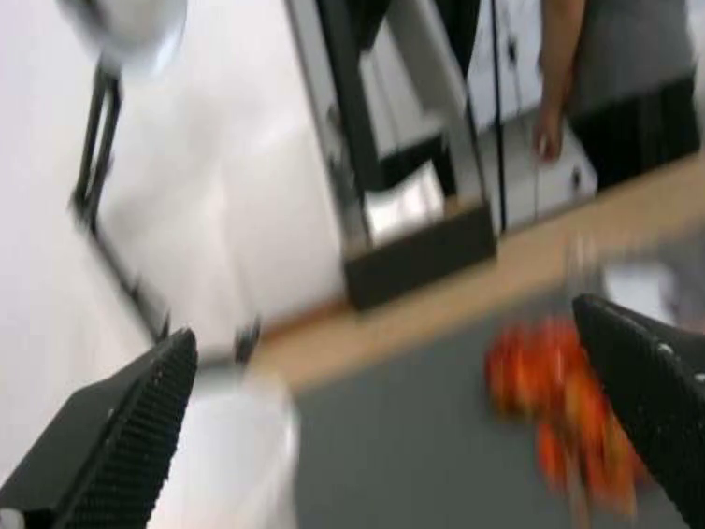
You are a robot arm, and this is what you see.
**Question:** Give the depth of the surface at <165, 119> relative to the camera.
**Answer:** 745 mm.

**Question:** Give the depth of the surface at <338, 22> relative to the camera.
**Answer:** 860 mm.

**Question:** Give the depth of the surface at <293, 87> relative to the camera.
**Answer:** 744 mm.

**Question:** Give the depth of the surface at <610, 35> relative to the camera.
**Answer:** 980 mm.

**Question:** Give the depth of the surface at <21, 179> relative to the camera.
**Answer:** 746 mm.

